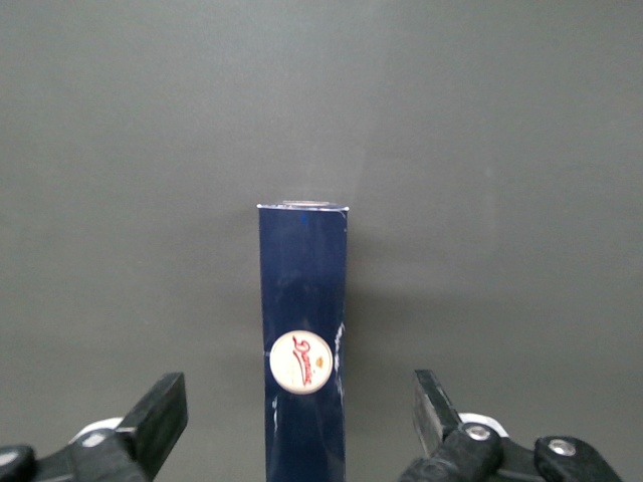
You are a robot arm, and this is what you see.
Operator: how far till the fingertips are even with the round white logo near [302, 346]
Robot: 36 millimetres.
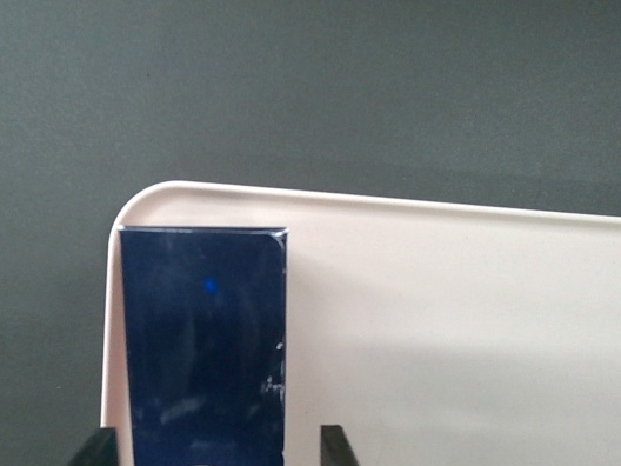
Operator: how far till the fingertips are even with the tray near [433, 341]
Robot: 77 millimetres.
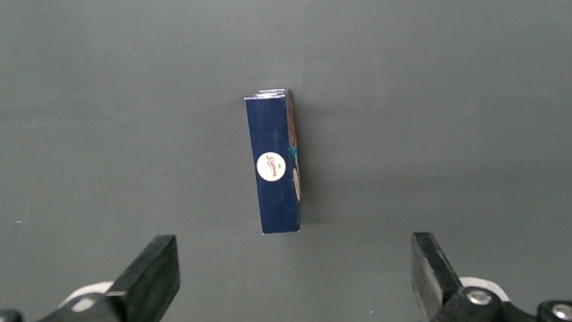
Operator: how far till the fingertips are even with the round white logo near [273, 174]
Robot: 277 millimetres.
